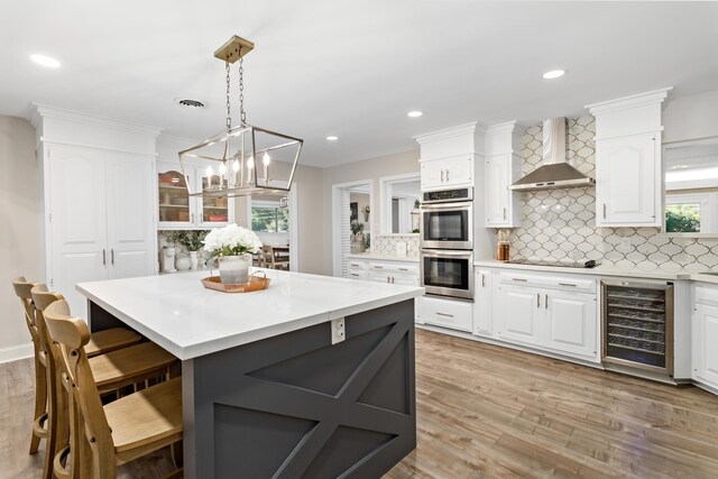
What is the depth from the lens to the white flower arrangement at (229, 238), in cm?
227.9
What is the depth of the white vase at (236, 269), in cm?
224.8
